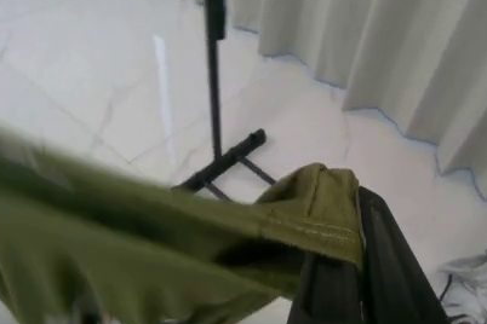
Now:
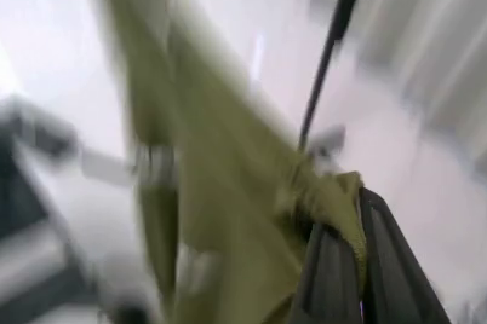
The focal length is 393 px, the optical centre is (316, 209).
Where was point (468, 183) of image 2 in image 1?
[405, 153]
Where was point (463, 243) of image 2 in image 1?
[415, 217]
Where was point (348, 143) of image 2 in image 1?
[271, 142]
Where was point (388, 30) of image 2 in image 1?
[284, 14]
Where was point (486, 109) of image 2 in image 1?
[403, 73]
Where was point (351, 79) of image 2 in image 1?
[260, 73]
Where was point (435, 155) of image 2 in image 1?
[365, 132]
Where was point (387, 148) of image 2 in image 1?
[313, 137]
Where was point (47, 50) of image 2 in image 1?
out of view
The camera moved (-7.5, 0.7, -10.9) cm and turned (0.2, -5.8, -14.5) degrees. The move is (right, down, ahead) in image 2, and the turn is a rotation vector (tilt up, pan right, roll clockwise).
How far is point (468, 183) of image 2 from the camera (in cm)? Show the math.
Match in image 1: (405, 153)
Lens distortion: small
With the camera's turn undone = (405, 153) rotated by (-0.2, 5.8, 14.5) degrees = (459, 183)
Parallax in x = 459 - 468 = -9 px, too small to triangulate
Depth by eye ≈ 146.9 cm
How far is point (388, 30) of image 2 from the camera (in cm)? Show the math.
Match in image 1: (284, 14)
Lens distortion: small
With the camera's turn undone = (284, 14) rotated by (-0.2, 5.8, 14.5) degrees = (373, 18)
Parallax in x = 373 - 388 = -15 px
Pixels from centre = 373 - 316 = 57 px
Depth = (focal length × move right - pixels from centre × move ahead) / parallax = (393 × (-7.5) - 57 × (-10.9)) / (-15) = (-2947.5 - (-621.3)) / (-15) = -2326.2 / (-15) = 155.1 cm
